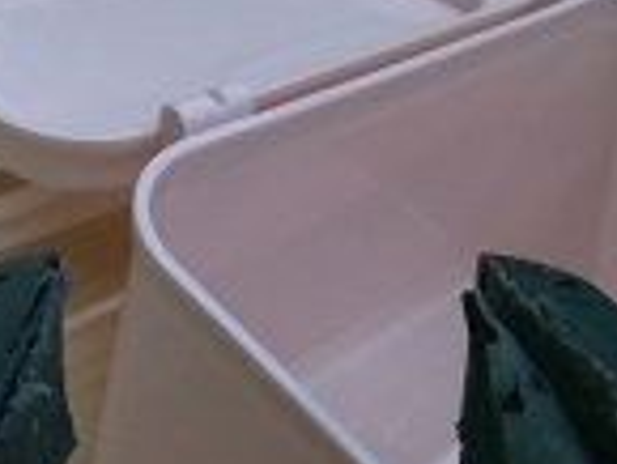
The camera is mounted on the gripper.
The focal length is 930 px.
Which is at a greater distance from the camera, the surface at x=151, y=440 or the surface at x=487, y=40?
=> My answer is the surface at x=487, y=40.
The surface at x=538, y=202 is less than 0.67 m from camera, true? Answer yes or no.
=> Yes.
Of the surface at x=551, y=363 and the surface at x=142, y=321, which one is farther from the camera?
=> The surface at x=142, y=321 is deeper.
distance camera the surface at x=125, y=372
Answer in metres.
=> Around 0.187 m.
